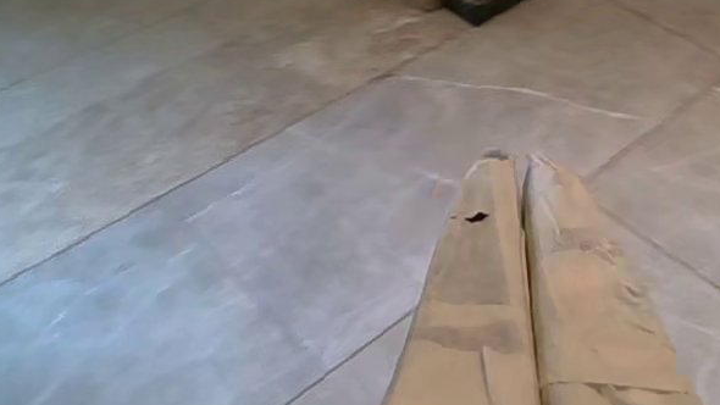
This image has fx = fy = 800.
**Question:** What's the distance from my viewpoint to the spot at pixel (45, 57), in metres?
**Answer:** 1.362

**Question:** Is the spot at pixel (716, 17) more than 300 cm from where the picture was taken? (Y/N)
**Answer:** N.

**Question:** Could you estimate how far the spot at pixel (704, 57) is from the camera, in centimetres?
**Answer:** 125.0

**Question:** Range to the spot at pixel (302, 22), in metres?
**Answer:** 1.389

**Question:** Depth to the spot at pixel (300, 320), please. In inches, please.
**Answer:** 36.9

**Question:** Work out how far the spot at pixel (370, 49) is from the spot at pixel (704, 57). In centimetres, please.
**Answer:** 54.9

